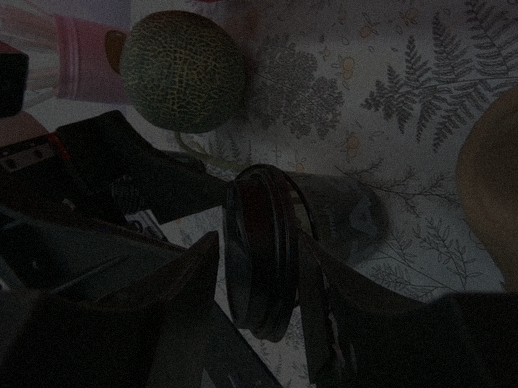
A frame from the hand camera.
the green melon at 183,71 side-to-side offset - 6.4 centimeters to the left
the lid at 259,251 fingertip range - 0.7 centimeters
